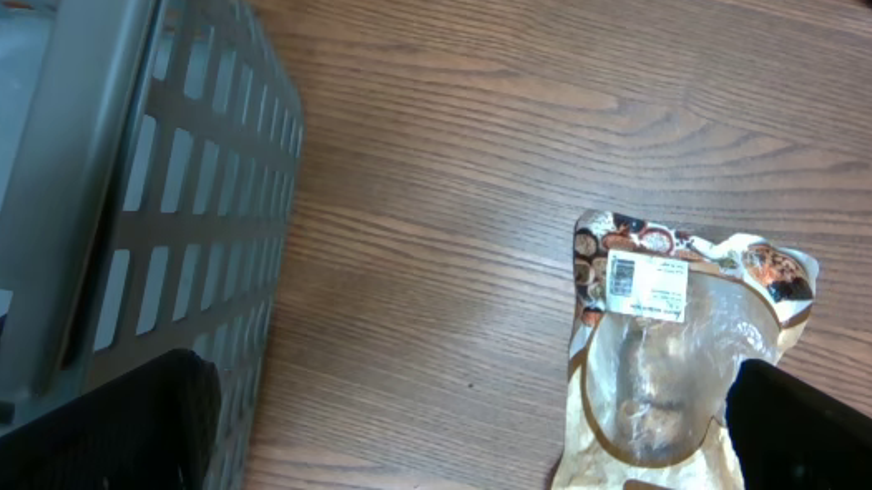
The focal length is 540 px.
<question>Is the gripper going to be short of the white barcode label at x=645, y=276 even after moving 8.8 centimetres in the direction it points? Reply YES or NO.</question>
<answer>YES.</answer>
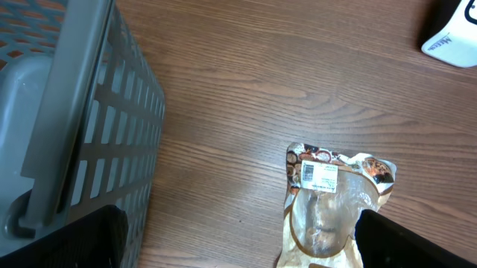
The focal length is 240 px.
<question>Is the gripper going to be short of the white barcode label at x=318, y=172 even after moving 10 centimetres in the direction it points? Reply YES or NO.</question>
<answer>YES.</answer>
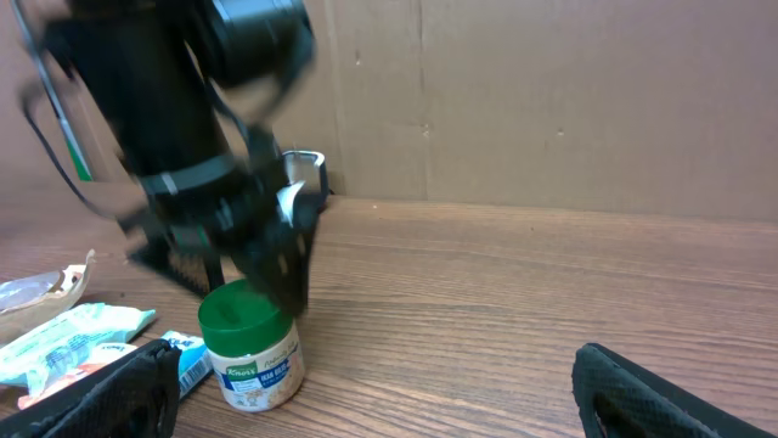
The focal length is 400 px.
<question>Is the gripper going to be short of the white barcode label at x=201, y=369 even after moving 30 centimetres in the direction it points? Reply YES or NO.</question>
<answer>NO.</answer>
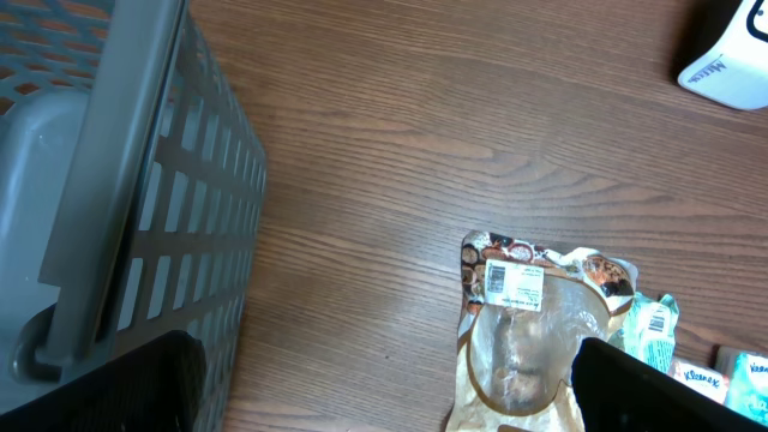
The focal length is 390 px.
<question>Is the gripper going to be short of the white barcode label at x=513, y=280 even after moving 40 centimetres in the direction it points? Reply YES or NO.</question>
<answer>NO.</answer>
